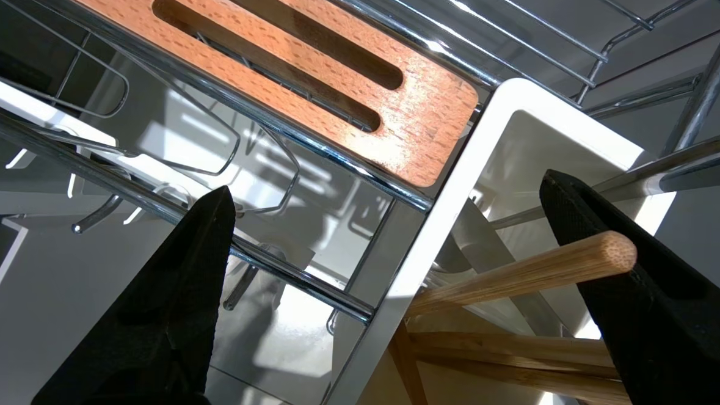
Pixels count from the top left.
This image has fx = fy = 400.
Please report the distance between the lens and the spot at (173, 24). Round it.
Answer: 6 inches
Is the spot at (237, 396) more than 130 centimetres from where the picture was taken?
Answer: no
